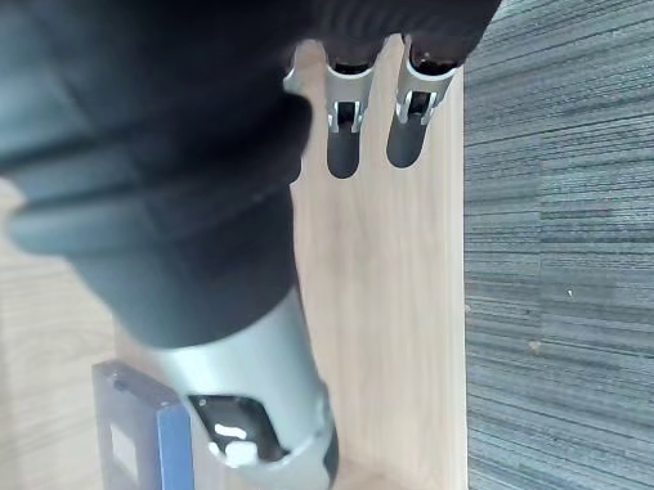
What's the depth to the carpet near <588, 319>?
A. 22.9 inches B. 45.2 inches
A
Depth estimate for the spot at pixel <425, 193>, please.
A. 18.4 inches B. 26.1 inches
B
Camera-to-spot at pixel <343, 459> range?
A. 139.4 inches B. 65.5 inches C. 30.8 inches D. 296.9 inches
C
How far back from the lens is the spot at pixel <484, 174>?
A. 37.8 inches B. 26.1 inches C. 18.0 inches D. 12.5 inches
B
